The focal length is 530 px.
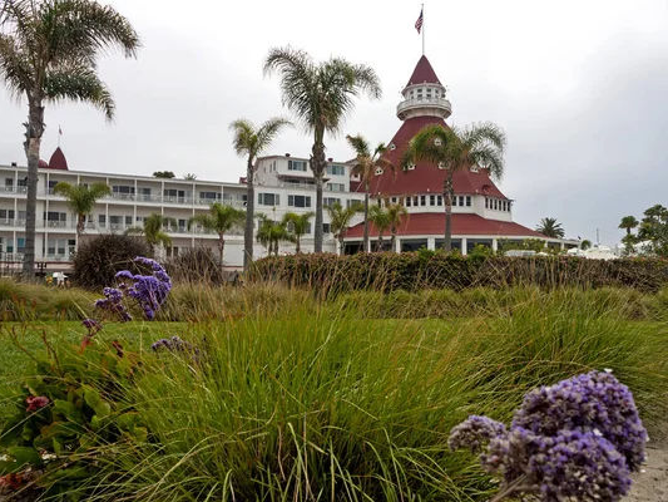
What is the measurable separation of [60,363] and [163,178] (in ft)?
191

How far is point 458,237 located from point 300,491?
47.8 m

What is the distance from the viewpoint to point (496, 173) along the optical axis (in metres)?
31.5

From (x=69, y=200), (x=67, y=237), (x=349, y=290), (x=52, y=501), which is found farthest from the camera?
(x=67, y=237)

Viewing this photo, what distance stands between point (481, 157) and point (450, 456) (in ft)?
102

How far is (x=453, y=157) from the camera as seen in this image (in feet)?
103

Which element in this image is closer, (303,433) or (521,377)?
(303,433)

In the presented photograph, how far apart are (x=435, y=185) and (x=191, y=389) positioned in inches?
2057

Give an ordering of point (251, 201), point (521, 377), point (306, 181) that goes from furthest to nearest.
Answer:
point (306, 181), point (251, 201), point (521, 377)

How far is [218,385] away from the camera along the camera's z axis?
102 inches

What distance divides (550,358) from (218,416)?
9.33ft

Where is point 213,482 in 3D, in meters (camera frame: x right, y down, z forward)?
(-0.49, 0.94, 2.14)

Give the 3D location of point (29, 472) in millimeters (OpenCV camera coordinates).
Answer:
(-1528, 1110, 2661)

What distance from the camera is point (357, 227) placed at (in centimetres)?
5537

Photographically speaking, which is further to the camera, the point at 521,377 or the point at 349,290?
the point at 349,290

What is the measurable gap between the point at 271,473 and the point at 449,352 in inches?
42.8

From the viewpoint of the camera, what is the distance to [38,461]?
98.5 inches

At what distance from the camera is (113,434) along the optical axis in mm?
2680

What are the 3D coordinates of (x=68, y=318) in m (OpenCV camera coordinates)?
(-5.49, 1.38, 10.94)

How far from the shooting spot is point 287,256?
1460 centimetres

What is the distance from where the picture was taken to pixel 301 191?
59752 mm

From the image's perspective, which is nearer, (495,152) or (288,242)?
(495,152)

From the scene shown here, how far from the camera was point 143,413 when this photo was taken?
2521 millimetres
